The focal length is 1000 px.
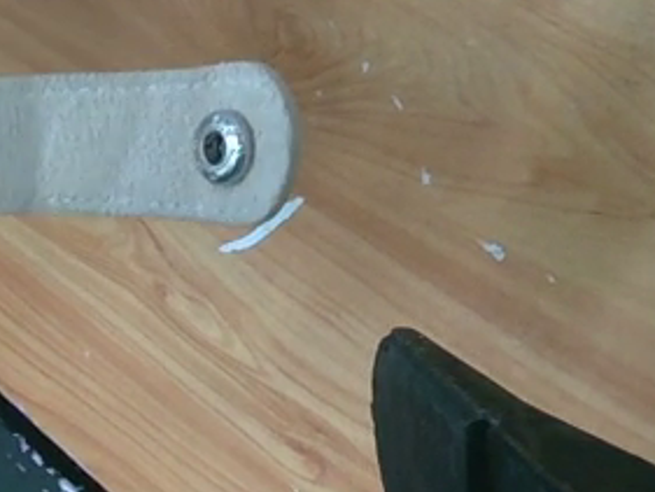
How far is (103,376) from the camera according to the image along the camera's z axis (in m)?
0.335

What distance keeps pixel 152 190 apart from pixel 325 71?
158 mm

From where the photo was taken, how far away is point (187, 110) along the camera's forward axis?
0.417 ft

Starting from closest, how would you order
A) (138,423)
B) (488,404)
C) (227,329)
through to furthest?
1. (488,404)
2. (227,329)
3. (138,423)

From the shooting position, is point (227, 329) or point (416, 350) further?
point (227, 329)

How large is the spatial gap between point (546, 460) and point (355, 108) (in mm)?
193

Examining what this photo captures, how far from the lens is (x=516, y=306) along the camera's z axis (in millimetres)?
258

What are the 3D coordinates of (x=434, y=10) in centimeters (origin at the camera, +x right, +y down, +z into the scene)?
(2.7, -6.1, 26.4)

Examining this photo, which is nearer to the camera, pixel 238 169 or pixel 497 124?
pixel 238 169

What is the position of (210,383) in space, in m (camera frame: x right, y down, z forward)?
(-0.037, 0.043, 0.311)

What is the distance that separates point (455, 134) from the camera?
26.4cm

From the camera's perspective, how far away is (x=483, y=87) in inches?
10.20

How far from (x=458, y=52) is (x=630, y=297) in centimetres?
7.3

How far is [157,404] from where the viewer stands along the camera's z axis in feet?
1.057

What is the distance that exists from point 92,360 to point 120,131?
0.220m

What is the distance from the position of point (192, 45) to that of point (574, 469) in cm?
23.9

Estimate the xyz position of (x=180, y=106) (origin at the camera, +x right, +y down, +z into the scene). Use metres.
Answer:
(-0.019, -0.018, 0.127)

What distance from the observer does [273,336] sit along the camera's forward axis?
29.7 cm

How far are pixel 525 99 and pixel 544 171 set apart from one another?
1.8 centimetres

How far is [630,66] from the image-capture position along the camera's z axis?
240mm

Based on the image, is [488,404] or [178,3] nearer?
[488,404]

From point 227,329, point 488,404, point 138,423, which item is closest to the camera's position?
point 488,404

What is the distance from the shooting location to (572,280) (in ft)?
0.821
